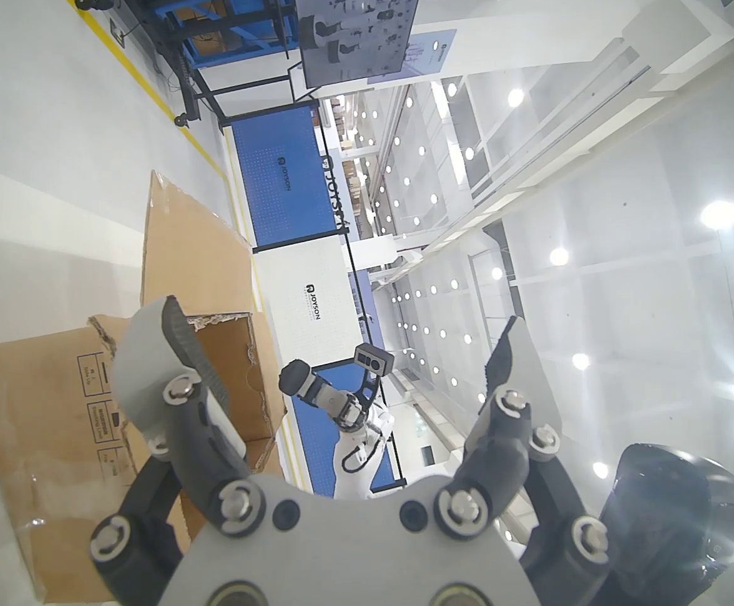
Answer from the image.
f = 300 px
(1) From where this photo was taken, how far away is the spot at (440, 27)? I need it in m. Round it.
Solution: 2.6
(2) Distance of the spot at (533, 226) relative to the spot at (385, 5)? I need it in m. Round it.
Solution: 4.2
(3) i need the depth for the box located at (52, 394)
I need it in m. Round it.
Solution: 0.2
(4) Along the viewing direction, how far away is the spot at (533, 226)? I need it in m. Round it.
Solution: 5.0
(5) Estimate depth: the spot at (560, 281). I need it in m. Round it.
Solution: 4.7
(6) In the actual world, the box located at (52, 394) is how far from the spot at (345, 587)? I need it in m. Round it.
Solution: 0.3
